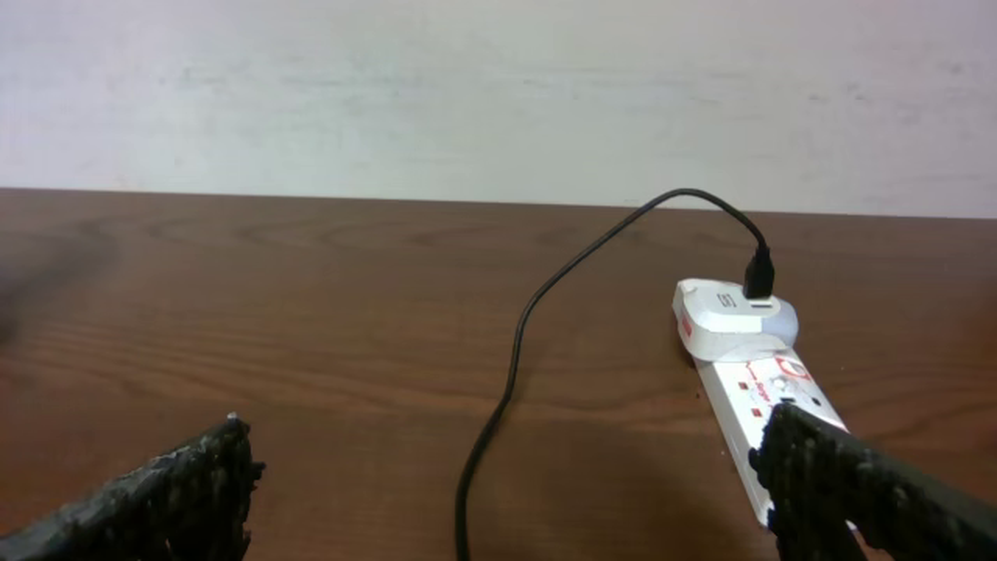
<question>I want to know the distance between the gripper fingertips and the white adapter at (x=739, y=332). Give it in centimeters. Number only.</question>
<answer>26.9</answer>
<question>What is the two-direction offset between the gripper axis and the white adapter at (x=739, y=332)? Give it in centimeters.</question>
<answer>15.2 to the right; 9.1 down</answer>
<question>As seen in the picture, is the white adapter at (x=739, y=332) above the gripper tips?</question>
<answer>yes</answer>
